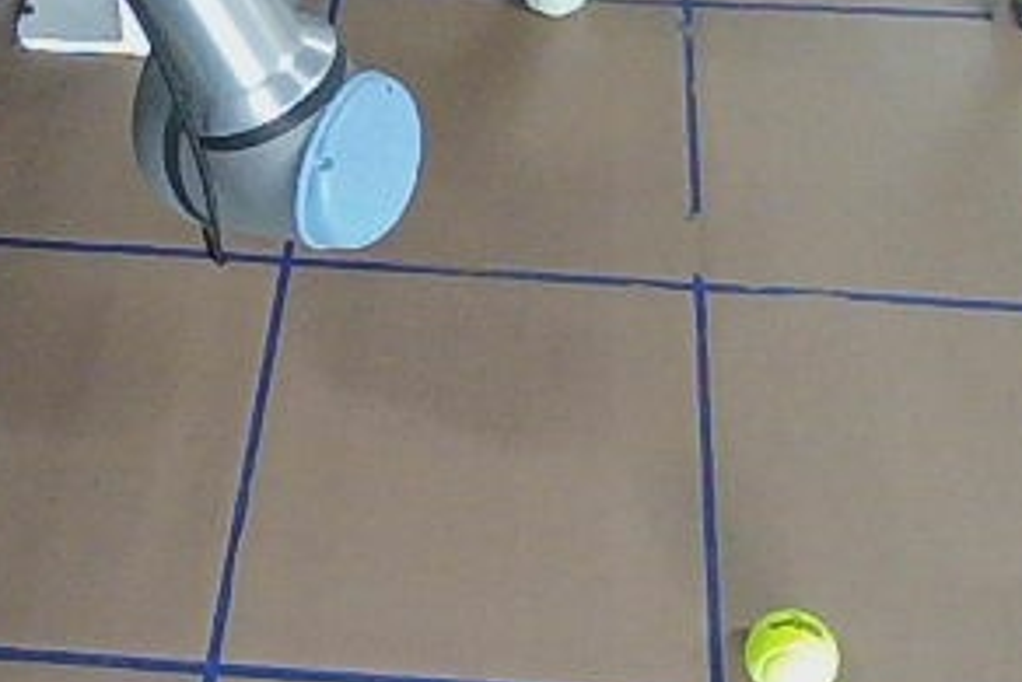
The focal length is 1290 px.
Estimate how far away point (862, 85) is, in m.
1.40
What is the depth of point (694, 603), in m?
1.06
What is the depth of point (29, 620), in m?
1.05
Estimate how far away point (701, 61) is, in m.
1.42
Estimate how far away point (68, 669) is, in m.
1.02
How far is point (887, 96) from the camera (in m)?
1.39
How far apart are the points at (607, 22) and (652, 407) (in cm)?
50.1
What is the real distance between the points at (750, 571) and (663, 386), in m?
0.19
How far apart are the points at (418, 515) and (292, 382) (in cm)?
17.9
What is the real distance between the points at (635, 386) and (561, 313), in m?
0.10
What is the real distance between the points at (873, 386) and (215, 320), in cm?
61.1
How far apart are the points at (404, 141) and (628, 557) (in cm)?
42.6
